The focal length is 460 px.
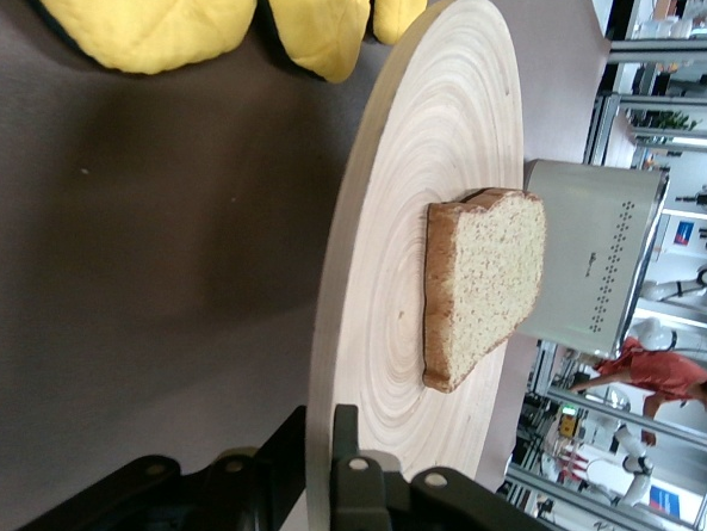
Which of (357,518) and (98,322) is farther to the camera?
(98,322)

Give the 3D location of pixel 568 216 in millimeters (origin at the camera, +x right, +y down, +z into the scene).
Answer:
(276, -63, 596)

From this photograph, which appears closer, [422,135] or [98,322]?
[98,322]

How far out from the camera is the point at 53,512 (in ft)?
0.308

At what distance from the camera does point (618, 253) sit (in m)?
0.571

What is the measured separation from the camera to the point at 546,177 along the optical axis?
61.5 centimetres

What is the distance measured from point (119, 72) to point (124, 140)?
0.022 meters

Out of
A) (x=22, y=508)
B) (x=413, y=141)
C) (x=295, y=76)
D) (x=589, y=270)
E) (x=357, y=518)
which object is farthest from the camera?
(x=589, y=270)

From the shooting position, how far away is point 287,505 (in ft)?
0.419

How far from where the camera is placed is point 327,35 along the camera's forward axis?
190 mm

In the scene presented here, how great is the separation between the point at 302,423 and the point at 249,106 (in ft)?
0.443

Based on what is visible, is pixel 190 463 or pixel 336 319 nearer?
pixel 336 319

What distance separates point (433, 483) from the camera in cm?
10.9

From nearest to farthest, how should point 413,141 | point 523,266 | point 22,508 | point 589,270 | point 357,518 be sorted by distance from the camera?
1. point 357,518
2. point 22,508
3. point 413,141
4. point 523,266
5. point 589,270

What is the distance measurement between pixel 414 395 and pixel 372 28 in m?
0.211

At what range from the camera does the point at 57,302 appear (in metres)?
0.150

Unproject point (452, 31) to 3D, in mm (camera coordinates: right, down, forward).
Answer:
(40, -95, 190)

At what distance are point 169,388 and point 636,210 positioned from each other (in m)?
0.565

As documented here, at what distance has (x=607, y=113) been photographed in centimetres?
162.0

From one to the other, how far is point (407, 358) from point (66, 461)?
0.520 ft

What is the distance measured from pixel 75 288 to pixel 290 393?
155 mm

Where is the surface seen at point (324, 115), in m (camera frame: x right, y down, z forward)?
(-0.015, -0.081, 0.249)

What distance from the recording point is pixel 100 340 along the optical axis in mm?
166
